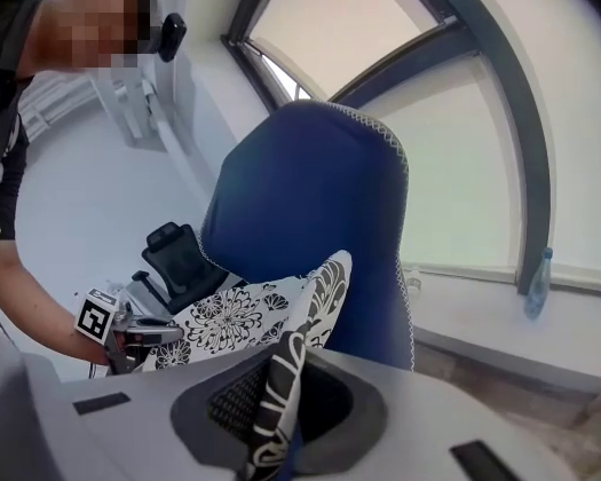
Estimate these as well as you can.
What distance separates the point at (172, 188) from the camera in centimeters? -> Approximately 129.3 cm
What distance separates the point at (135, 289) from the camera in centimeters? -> Approximately 89.2 cm
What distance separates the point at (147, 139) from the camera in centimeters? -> Approximately 113.1 cm
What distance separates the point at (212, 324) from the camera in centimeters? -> Approximately 28.7 cm
